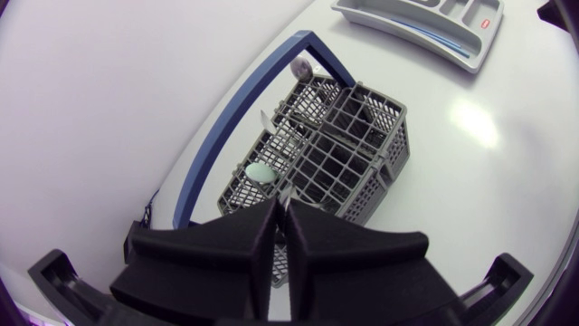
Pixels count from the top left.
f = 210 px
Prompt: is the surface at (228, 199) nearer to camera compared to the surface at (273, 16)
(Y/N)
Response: Y.

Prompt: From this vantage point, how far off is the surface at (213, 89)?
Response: 0.614 meters.

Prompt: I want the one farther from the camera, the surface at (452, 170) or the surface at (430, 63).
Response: The surface at (430, 63).

